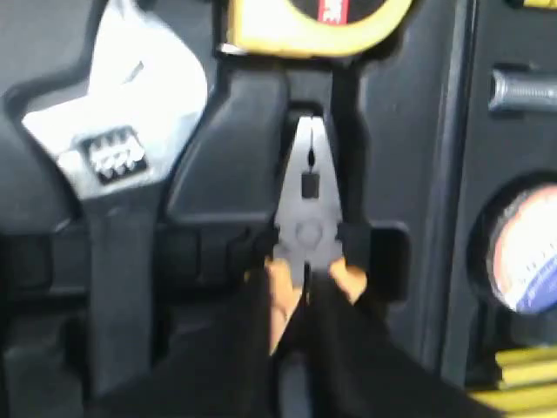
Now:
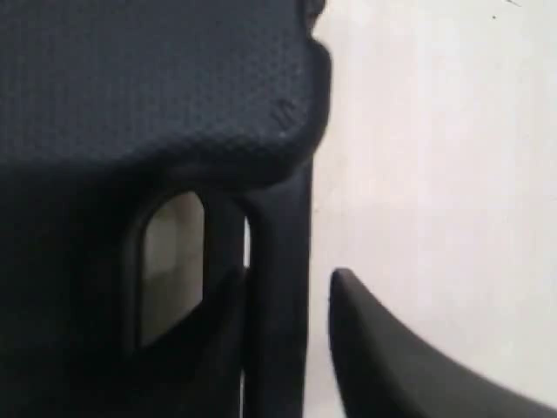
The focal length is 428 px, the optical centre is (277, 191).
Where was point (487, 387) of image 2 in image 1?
on the gripper
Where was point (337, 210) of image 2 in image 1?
out of view
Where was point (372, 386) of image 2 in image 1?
on the gripper
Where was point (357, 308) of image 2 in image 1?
on the gripper
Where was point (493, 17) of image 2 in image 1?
out of view
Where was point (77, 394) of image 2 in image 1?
on the gripper
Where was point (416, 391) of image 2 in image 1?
on the gripper
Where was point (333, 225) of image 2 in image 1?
out of view
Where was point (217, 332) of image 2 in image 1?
on the gripper
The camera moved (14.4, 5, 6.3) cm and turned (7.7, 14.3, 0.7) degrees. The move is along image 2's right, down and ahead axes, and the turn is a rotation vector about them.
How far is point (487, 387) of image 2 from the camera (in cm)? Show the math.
Same point in image 1: it moves with the camera, so can't triangulate
Depth by eye ~ 6.5 cm
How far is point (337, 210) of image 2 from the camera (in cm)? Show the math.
Same point in image 1: out of view, so can't triangulate
Depth by eye ~ 22.0 cm
